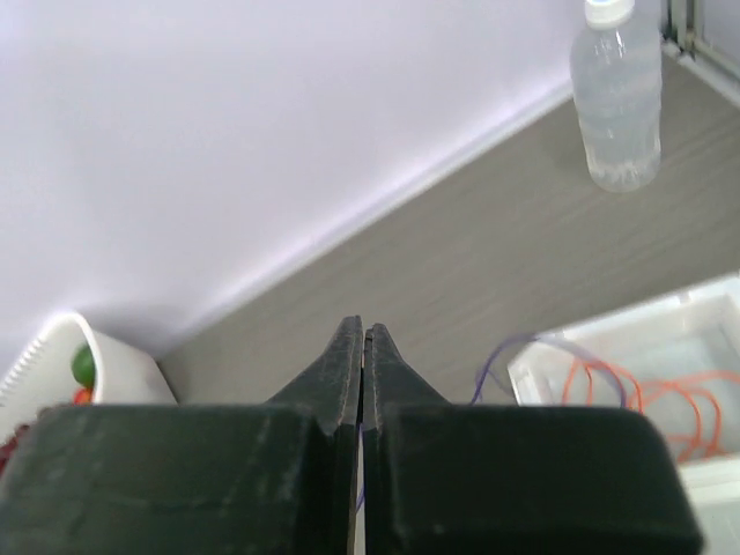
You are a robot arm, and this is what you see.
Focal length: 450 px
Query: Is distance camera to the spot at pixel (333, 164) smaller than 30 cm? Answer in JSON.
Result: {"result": false}
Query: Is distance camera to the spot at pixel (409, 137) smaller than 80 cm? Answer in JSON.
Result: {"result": true}
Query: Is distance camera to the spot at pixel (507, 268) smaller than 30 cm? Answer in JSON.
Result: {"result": false}
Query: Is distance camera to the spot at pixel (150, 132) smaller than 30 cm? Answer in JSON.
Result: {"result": false}
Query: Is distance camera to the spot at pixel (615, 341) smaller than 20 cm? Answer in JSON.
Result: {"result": false}
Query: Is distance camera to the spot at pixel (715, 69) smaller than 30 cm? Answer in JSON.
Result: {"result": false}
